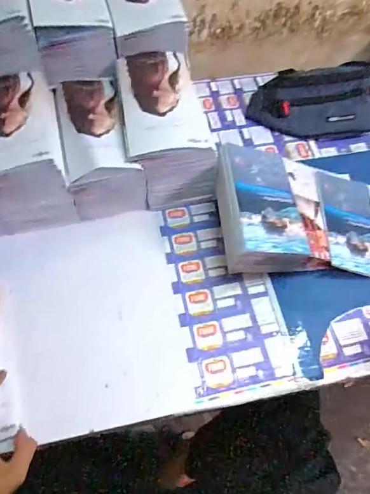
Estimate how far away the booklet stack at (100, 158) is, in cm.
56.2
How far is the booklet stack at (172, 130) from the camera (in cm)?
56.4
